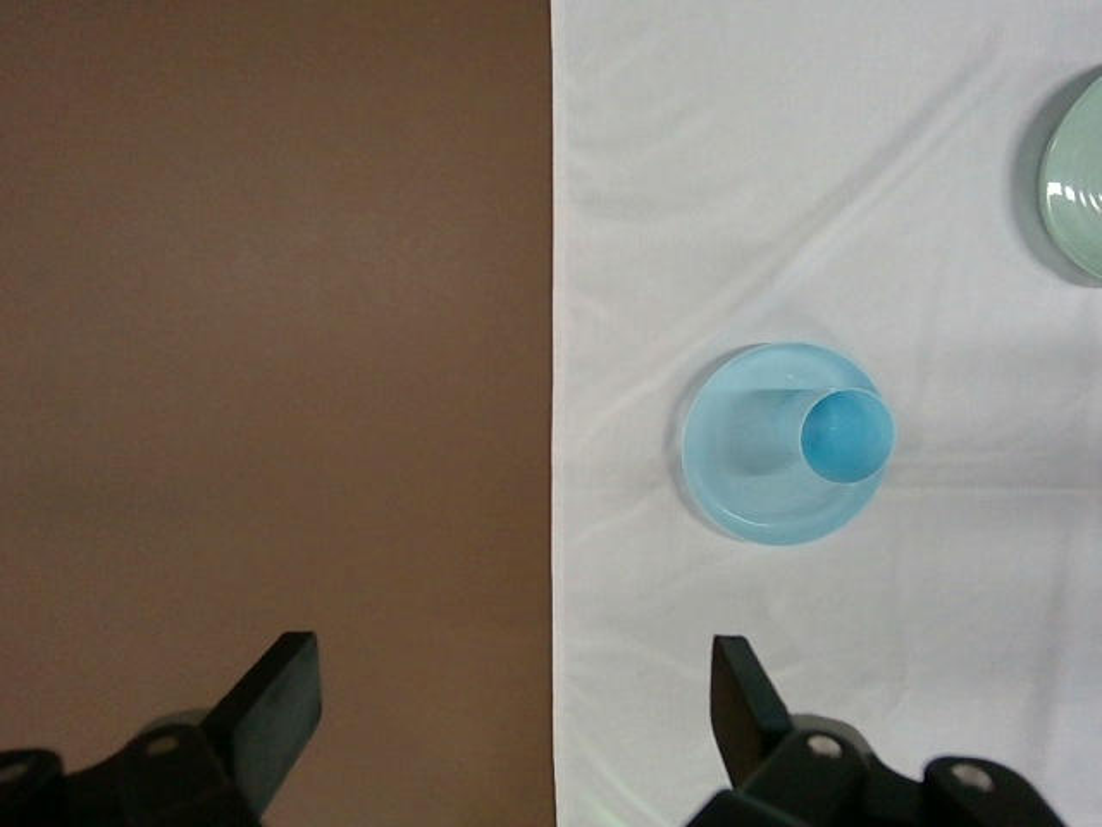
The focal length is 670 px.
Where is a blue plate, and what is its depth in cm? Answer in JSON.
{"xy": [739, 450], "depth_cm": 59.9}
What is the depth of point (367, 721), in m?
0.65
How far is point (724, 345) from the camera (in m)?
0.59
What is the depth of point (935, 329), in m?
0.59
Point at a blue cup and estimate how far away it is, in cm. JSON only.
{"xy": [846, 436], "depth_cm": 57.6}
